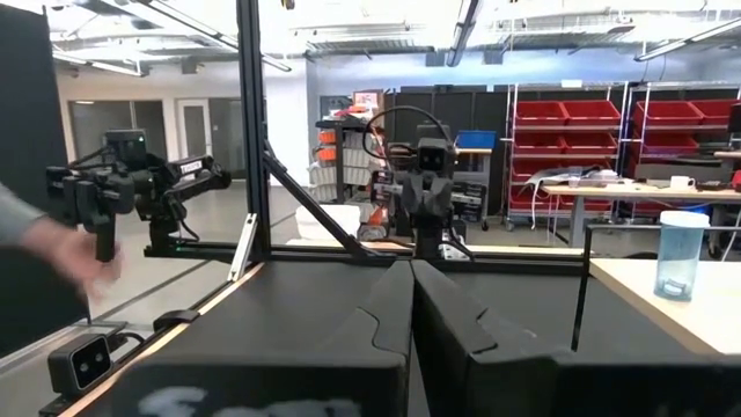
(1) How long would the blue bottle @ column 683, row 224 be if I held it up to a ruler? No need to be exact.
Solution: ~0.06 m
(2) Estimate the camera's range to the blue bottle @ column 683, row 224. No need to be exact.
Solution: ~0.26 m
